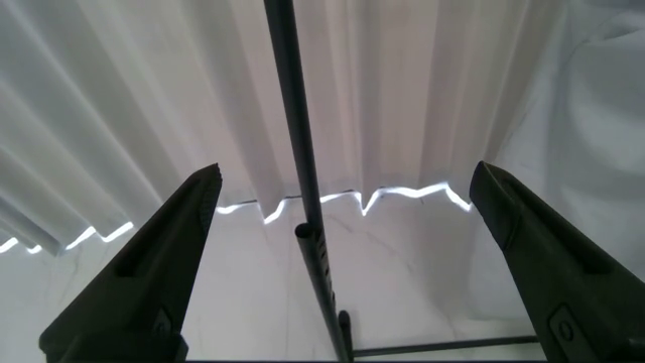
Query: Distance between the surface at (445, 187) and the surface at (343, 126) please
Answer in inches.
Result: I get 21.4 in.
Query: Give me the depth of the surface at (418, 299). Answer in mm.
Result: Somewhere near 1096 mm.
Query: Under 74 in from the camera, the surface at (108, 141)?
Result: Yep
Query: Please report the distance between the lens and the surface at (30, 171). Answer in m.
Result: Depth: 1.196 m.
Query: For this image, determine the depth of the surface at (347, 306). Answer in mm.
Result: Around 1115 mm.
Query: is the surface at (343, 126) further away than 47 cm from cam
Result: Yep
